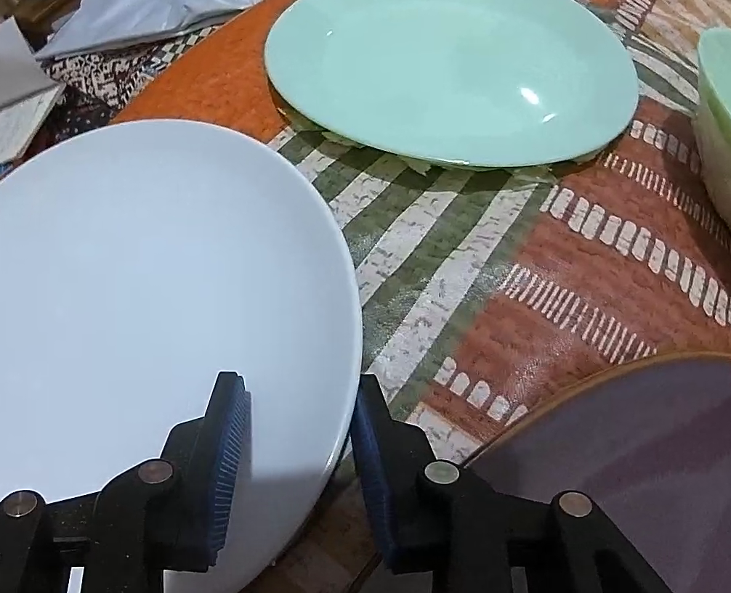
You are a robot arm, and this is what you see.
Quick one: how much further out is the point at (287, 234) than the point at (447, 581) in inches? 3.3 in
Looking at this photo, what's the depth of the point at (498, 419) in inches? 4.5 in
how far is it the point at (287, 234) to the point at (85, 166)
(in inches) 3.9 in
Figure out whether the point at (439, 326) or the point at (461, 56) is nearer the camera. the point at (439, 326)
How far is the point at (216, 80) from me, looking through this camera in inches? 7.8 in
